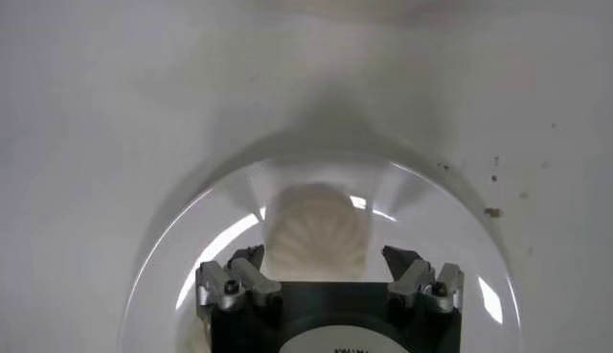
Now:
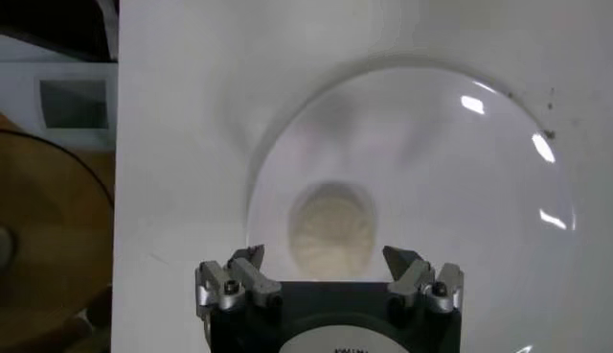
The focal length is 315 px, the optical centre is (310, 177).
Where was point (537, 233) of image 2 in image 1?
[480, 332]
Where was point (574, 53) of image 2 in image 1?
[518, 115]
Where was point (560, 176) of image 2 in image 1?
[503, 267]
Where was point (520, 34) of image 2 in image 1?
[456, 93]
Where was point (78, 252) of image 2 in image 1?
hidden
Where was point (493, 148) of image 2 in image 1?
[425, 235]
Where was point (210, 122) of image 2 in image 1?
[81, 216]
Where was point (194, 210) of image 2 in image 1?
[67, 324]
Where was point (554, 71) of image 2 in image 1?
[496, 137]
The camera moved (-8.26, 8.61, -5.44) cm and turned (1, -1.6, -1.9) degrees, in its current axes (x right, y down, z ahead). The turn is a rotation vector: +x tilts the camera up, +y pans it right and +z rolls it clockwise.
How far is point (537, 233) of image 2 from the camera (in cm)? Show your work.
Same point in image 1: (480, 332)
Lens distortion: small
Without the rotation = (480, 332) rotated by (-1, 1.6, 1.9) degrees = (488, 347)
Parallax in y = 347 - 233 = 114 px
Pixels from centre = 347 - 177 = 170 px
Depth = (focal length × move down - pixels from centre × move ahead) / parallax = (315 × 8.61 - 170 × (-5.44)) / 114 = (2712.15 - (-924.8)) / 114 = 3636.95 / 114 = 31.9 cm
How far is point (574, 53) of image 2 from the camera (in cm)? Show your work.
Same point in image 1: (518, 115)
Lens distortion: small
Without the rotation = (518, 115) rotated by (-1, 1.6, 1.9) degrees = (532, 127)
Parallax in y = 127 - 53 = 74 px
Pixels from centre = 127 - 177 = -50 px
Depth = (focal length × move down - pixels from centre × move ahead) / parallax = (315 × 8.61 - (-50) × (-5.44)) / 74 = (2712.15 - 272) / 74 = 2440.15 / 74 = 33.0 cm
